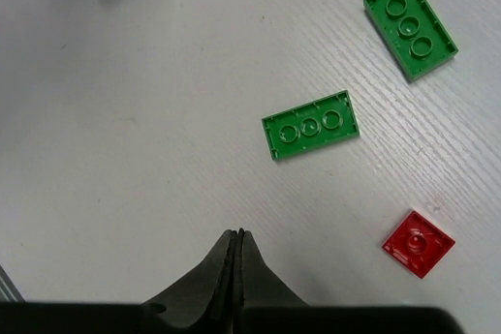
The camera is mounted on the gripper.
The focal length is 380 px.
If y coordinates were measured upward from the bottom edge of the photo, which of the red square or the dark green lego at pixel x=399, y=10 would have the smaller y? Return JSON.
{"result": "the red square"}
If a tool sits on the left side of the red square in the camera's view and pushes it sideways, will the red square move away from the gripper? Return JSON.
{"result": "yes"}
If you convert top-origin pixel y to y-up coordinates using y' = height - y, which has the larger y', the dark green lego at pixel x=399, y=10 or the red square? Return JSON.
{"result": "the dark green lego"}
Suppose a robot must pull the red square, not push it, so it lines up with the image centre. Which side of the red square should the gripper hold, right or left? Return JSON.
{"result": "left"}
